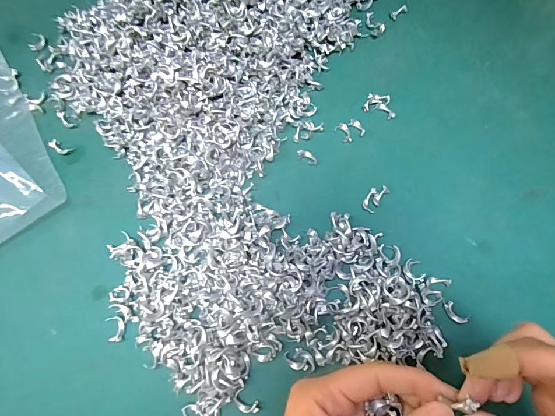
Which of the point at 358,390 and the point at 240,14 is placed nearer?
the point at 358,390

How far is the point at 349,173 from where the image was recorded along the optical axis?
315mm

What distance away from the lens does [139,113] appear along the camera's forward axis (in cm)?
33.5

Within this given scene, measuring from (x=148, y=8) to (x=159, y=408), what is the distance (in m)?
0.341

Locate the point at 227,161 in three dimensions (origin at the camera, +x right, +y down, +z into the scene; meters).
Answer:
(-0.043, -0.040, 0.316)

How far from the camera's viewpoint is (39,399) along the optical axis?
0.275m

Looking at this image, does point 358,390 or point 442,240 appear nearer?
point 358,390

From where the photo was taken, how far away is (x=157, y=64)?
331 mm

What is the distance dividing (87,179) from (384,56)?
305 mm

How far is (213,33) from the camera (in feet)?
1.097

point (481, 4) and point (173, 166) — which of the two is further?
point (481, 4)

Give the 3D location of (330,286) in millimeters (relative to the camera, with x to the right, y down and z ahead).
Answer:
(42, 63, 281)

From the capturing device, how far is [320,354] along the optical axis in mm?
267

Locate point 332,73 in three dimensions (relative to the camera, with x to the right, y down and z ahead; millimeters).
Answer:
(54, -132, 348)

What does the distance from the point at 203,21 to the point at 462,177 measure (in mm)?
274

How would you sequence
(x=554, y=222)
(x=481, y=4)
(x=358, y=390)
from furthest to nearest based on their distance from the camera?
(x=481, y=4) > (x=554, y=222) > (x=358, y=390)

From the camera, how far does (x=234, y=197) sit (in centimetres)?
30.4

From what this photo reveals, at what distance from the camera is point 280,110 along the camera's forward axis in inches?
13.03

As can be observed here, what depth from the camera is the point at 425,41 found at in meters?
0.353

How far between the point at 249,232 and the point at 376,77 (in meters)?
0.197

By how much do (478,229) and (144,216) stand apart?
0.282m

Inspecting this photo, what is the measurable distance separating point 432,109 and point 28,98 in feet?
1.266

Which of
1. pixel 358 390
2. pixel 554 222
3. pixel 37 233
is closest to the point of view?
pixel 358 390
